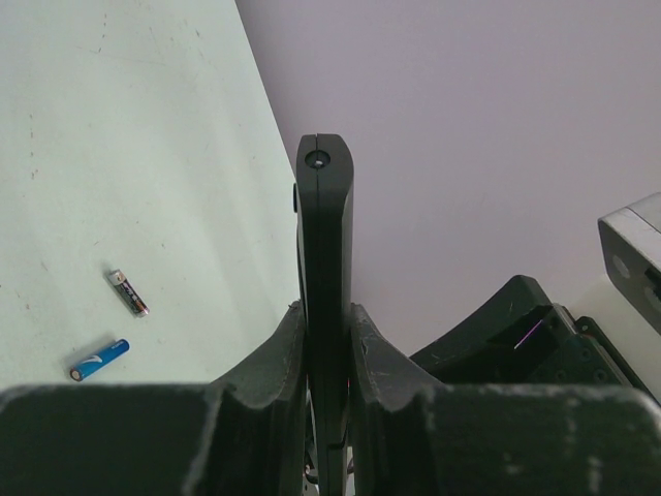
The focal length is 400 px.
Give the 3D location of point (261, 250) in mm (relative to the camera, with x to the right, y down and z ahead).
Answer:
(-98, -1, 547)

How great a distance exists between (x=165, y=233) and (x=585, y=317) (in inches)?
13.45

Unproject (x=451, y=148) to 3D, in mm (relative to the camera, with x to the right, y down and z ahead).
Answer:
(206, -180, 703)

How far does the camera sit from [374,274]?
0.800 m

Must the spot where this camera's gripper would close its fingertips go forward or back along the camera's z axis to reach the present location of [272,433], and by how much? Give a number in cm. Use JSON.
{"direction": "back", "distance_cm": 9.8}

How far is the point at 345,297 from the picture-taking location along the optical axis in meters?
0.101

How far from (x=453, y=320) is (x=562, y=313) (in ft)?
1.993

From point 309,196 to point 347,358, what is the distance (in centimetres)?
5.0

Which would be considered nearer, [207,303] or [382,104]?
[207,303]

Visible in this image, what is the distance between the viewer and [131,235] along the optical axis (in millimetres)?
341

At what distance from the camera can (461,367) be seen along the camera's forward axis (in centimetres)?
20.1

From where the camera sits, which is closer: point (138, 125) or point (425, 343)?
point (138, 125)

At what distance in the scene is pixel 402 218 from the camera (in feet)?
2.485

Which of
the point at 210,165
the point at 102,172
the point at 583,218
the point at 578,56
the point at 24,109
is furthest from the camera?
the point at 583,218

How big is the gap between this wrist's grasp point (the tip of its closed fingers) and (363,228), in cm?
63.9

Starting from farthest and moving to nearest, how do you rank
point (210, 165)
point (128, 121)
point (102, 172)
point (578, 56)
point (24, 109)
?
1. point (578, 56)
2. point (210, 165)
3. point (128, 121)
4. point (102, 172)
5. point (24, 109)

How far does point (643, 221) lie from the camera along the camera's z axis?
0.144m

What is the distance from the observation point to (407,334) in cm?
81.3

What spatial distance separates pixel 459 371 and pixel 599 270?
24.64 inches

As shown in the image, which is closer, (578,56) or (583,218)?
(578,56)

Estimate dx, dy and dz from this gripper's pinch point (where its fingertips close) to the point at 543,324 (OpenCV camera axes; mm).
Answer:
(102, 17, 41)

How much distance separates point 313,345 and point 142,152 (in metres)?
0.346

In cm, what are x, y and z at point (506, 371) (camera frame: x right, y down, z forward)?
(8.8, 6.1, 20.5)

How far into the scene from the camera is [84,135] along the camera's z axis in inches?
12.69

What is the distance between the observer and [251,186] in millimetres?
566

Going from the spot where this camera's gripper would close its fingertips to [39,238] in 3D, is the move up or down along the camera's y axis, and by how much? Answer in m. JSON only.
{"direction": "up", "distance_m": 0.026}
